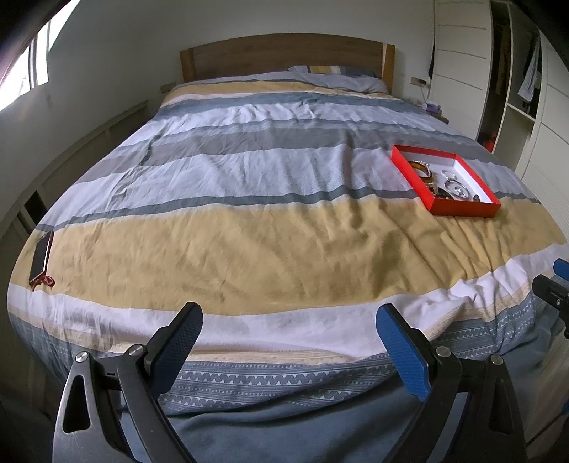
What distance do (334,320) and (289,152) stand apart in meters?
0.38

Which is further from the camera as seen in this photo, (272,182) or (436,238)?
(272,182)

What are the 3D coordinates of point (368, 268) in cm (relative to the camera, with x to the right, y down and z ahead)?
(8.9, 2.9, 23.5)

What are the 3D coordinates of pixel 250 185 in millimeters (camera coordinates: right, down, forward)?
(-67, -100, 369)

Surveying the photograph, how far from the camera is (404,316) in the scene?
0.19m

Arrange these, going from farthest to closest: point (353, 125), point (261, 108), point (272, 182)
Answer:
point (261, 108) > point (353, 125) > point (272, 182)

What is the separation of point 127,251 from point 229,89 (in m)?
1.37

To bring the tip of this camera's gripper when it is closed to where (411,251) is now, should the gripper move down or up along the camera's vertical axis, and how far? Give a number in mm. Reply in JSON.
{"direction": "up", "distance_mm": 23}

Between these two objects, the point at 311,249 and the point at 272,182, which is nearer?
the point at 311,249

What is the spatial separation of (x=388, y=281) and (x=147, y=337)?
270 mm

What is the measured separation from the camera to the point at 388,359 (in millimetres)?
145

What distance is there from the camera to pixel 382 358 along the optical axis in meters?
0.14

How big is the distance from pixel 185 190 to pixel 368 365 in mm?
382

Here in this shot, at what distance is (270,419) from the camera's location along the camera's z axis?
0.438ft

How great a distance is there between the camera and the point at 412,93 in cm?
154.1

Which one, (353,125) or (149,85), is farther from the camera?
(149,85)

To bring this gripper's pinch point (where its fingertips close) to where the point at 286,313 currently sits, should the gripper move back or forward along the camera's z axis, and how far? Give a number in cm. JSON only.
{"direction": "forward", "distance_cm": 7.2}

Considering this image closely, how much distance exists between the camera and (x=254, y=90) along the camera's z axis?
3.785 feet

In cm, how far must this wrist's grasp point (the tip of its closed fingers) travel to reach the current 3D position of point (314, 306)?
8.5

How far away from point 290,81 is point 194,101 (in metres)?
0.66

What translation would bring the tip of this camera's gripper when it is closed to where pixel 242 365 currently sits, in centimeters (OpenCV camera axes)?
(-3.8, 6.6, 2.7)

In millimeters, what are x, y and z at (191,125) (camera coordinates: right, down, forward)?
(-369, -441, 685)

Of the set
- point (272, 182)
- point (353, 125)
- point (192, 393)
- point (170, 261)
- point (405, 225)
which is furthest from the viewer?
point (353, 125)

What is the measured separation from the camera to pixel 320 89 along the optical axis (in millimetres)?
1211

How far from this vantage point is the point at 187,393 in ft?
0.47

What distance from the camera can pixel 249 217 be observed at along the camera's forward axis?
30.7 centimetres

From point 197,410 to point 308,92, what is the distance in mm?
1451
